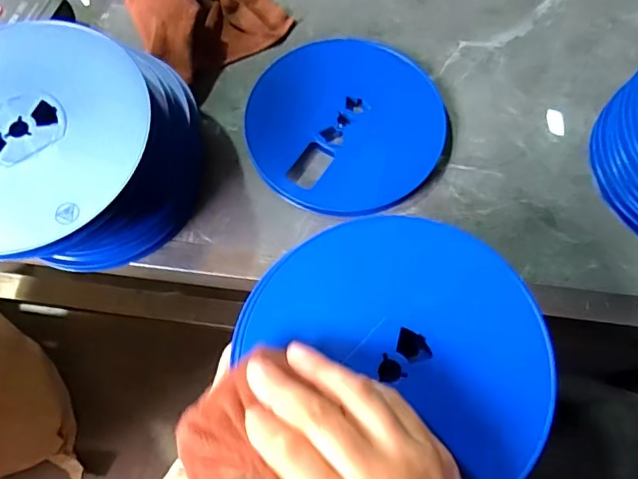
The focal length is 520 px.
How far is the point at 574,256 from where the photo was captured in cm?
43.1

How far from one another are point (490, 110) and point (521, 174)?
68 millimetres

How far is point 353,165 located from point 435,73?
5.04 inches

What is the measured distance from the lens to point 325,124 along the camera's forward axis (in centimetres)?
46.0

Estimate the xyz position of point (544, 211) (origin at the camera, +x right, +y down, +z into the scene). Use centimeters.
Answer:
(18.9, -2.4, 44.4)

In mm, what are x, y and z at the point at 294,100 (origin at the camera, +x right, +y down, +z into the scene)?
(-21, -123, 464)

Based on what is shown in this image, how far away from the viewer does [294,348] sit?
289mm

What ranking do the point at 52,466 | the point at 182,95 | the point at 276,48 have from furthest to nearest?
the point at 52,466 → the point at 276,48 → the point at 182,95

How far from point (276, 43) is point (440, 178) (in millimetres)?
202

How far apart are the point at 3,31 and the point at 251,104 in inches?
7.52

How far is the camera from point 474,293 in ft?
0.983

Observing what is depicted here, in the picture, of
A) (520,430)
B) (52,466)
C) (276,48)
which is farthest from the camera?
(52,466)

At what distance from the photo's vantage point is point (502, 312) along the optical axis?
297 mm

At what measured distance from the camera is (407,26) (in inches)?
19.92

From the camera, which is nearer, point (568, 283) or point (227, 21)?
point (568, 283)

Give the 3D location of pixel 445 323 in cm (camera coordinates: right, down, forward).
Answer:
(7.2, 4.8, 30.0)

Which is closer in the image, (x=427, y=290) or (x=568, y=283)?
(x=427, y=290)

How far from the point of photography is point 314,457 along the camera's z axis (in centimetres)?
23.8

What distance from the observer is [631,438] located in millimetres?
428

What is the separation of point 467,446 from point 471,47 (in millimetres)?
367

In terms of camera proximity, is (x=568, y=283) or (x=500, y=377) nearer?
(x=500, y=377)

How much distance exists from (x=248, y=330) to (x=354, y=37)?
1.051ft

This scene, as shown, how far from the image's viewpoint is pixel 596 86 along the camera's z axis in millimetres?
493
